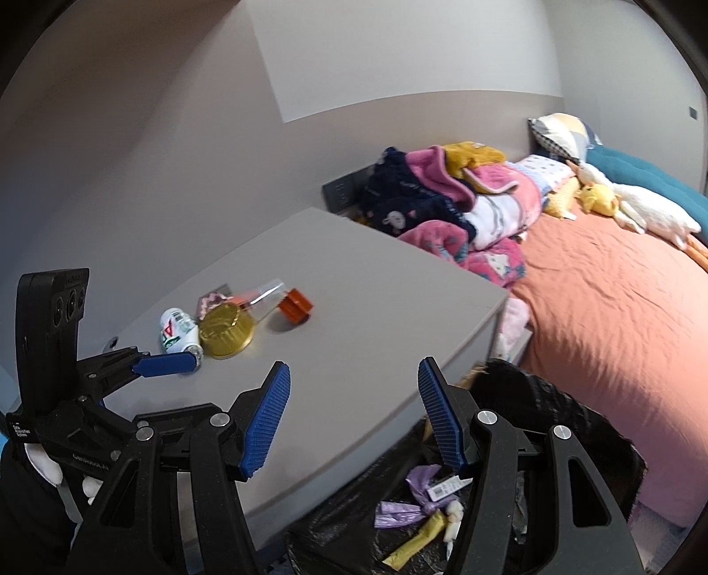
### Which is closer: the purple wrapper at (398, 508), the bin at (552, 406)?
The bin.

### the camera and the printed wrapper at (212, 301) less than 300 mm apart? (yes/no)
No.

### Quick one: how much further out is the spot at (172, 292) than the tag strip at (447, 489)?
144 mm.

